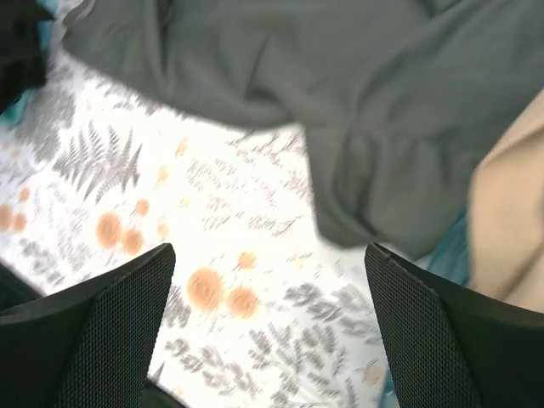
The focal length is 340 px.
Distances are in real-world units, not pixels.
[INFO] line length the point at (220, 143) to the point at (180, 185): 6.1 centimeters
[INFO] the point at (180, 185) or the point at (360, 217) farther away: The point at (180, 185)
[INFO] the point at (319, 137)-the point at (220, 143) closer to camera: The point at (319, 137)
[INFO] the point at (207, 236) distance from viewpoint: 31.8 centimeters
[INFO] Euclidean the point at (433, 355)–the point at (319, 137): 21.6 centimeters
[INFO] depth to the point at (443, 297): 8.6 centimeters
